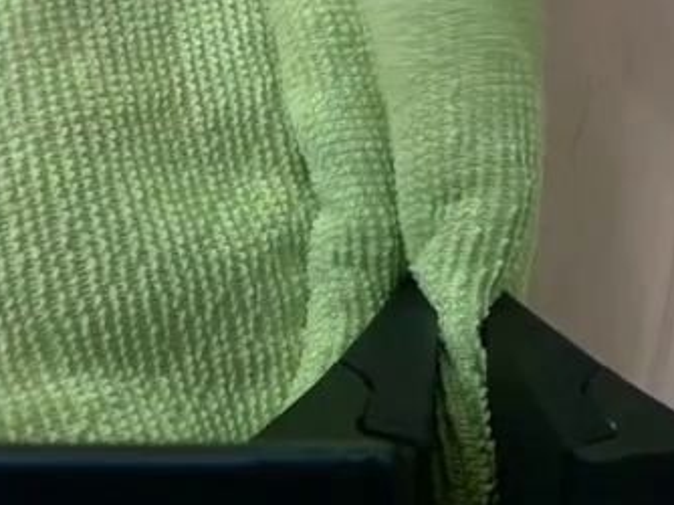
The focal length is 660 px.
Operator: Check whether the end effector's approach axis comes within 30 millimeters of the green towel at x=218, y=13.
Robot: nope
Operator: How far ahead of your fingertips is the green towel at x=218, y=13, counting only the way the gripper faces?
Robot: 9 millimeters
